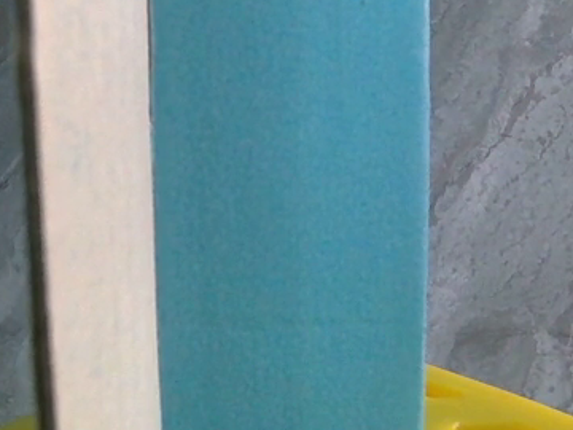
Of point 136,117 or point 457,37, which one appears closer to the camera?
point 136,117

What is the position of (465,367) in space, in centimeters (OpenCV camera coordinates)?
(5.8, 4.9, 20.7)

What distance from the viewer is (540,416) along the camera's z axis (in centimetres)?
7.3

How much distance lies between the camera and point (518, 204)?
0.199 m

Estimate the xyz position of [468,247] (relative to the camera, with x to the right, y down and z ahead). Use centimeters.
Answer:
(5.8, 1.0, 20.0)

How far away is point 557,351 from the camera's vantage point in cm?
20.9

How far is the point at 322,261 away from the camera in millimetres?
59

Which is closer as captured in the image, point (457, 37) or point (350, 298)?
point (350, 298)

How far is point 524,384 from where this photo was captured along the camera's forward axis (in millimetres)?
210

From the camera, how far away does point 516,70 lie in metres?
0.192

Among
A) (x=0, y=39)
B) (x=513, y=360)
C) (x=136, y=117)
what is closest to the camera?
(x=136, y=117)

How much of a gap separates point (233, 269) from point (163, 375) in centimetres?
1.2

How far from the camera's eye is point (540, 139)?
19.6 centimetres

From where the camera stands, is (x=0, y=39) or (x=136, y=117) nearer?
(x=136, y=117)

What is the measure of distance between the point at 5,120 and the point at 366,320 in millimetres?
156

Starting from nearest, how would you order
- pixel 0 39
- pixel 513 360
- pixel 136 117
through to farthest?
pixel 136 117 → pixel 0 39 → pixel 513 360

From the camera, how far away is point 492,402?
7.7 centimetres

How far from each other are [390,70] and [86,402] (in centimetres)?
3.8

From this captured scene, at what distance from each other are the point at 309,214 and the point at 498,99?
15.4 cm

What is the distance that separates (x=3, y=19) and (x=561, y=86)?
0.171 metres

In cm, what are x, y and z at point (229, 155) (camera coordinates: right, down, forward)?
(-0.5, -0.5, 5.6)

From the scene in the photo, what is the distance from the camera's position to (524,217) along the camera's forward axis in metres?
0.200
